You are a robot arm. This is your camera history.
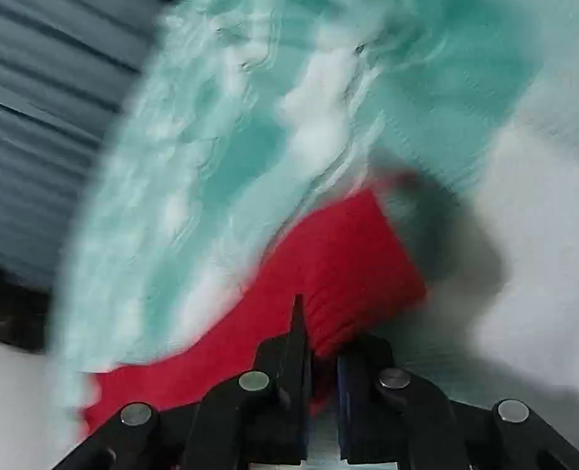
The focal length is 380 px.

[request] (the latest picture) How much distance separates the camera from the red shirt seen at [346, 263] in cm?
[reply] 11.3 centimeters
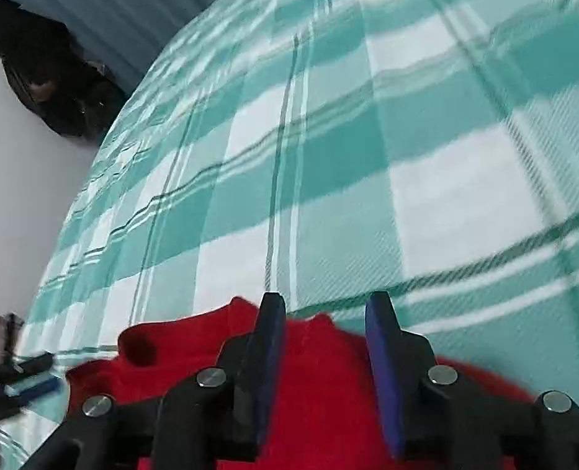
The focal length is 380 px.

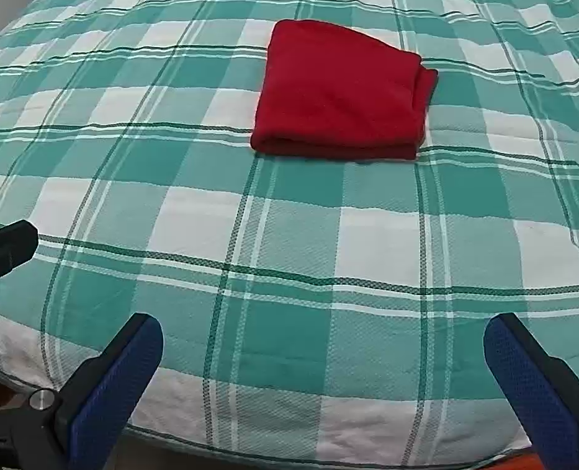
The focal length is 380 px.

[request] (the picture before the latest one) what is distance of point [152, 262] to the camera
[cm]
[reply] 33.6 centimeters
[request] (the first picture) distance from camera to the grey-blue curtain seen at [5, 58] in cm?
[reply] 162.4 centimeters
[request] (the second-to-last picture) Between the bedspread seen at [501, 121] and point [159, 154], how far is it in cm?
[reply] 43.7 centimeters
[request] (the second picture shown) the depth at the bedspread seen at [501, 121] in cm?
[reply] 16.7 centimeters
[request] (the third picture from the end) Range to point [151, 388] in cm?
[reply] 31.2 centimeters
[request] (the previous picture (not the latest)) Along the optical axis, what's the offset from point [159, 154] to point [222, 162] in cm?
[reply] -14.7 centimeters
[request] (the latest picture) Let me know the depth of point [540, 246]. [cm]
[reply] 31.2 centimeters
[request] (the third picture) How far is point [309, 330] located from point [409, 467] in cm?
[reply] 15.5 centimeters
